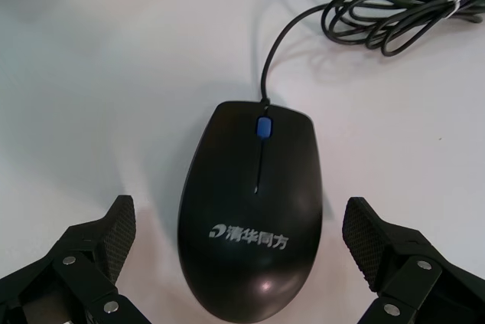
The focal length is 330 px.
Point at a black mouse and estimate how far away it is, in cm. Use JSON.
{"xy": [252, 198], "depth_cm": 13.8}
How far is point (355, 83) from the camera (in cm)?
21.0
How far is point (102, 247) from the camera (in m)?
0.109
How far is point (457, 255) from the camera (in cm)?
17.2
